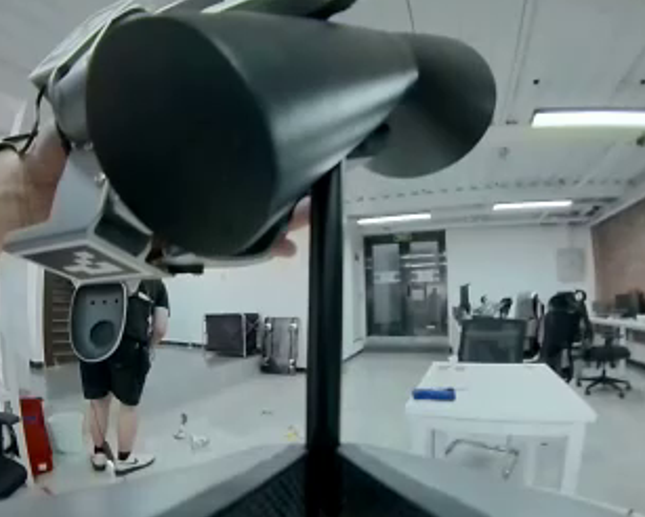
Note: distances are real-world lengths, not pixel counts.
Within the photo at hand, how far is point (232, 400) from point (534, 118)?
3.978 meters

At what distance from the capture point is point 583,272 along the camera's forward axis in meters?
4.213

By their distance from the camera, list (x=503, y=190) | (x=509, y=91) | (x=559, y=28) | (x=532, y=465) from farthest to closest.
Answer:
1. (x=503, y=190)
2. (x=509, y=91)
3. (x=559, y=28)
4. (x=532, y=465)

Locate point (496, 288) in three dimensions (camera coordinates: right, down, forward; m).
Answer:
(2.737, 0.445, 4.571)

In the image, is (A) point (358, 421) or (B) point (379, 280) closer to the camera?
(A) point (358, 421)

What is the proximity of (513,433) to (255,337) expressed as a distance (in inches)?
171.55

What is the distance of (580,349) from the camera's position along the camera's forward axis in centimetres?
293.8

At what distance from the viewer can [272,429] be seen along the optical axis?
249.0 centimetres

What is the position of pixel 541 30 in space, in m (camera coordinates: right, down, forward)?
(1.464, -1.586, 1.669)

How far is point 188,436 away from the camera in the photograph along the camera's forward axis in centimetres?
226.3

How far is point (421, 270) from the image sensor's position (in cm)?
474.0

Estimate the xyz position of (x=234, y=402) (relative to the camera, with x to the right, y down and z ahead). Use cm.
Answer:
(-97.9, 157.2, 319.7)

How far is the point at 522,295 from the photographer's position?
11.993 feet

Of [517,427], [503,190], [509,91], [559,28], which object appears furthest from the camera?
[503,190]

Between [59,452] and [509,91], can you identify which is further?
[509,91]

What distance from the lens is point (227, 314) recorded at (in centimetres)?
464.6

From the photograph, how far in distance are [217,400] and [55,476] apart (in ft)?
6.345

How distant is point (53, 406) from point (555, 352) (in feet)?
15.343

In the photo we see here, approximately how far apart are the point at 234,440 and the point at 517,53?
3.707 m

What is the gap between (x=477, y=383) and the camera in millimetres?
1173

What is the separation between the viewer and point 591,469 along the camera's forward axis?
1.430 metres

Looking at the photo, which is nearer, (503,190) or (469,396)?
(469,396)

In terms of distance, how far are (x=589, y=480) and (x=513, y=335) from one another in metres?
1.105
